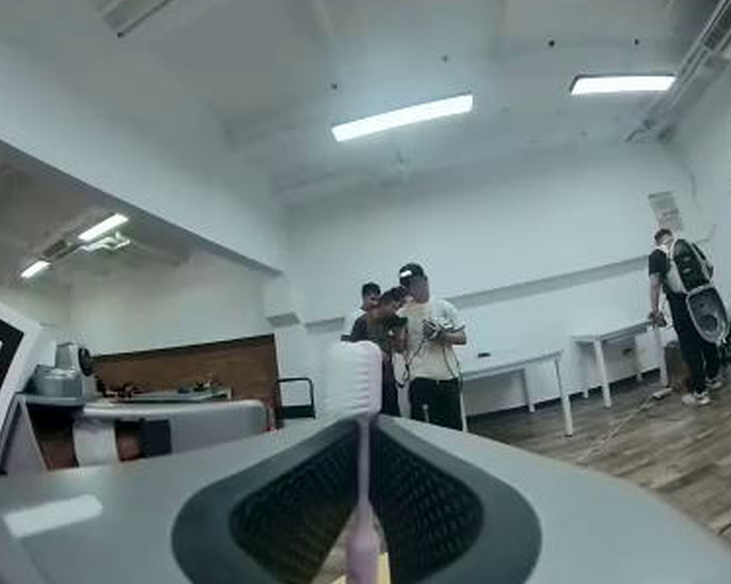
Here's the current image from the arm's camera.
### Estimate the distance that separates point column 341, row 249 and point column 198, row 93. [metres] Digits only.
2.30

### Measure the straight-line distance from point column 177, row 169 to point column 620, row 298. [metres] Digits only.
4.65

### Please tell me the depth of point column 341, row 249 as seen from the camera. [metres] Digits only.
3.64

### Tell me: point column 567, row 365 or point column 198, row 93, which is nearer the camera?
point column 198, row 93

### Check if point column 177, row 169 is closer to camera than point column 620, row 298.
yes

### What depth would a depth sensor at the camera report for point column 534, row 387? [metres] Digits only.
2.94

